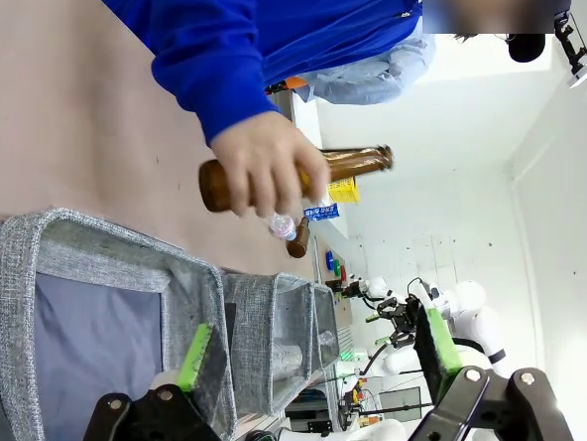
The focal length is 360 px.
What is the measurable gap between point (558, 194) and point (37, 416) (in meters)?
3.174

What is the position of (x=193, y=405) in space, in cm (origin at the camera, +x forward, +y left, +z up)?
(9.9, 3.2, -5.7)

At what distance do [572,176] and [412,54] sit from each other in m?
1.931

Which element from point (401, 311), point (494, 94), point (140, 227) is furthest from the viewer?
point (494, 94)

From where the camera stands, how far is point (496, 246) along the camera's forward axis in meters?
3.300

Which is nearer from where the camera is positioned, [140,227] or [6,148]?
[6,148]

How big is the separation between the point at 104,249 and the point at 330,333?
0.866m

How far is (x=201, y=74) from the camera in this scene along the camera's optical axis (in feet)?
1.019

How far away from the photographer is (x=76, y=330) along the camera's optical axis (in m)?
0.280

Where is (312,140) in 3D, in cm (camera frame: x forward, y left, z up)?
(173.6, -9.4, 39.4)

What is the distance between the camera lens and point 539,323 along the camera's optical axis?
2898mm

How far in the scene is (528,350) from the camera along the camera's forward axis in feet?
9.562

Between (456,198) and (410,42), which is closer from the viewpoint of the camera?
(410,42)

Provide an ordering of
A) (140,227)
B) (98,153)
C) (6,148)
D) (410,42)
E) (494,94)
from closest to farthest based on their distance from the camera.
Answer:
(6,148) < (98,153) < (140,227) < (410,42) < (494,94)

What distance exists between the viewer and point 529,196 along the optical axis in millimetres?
2929

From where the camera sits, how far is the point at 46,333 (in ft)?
0.797

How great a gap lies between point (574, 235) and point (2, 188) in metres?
3.065

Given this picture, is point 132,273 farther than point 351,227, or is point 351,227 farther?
point 351,227

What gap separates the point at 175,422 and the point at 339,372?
205.9 cm

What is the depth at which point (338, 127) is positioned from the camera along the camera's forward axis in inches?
112.62

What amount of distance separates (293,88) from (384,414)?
7.724ft

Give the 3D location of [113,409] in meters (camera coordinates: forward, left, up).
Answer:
(0.084, 0.052, -0.054)

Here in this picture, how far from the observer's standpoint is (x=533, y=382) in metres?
0.080
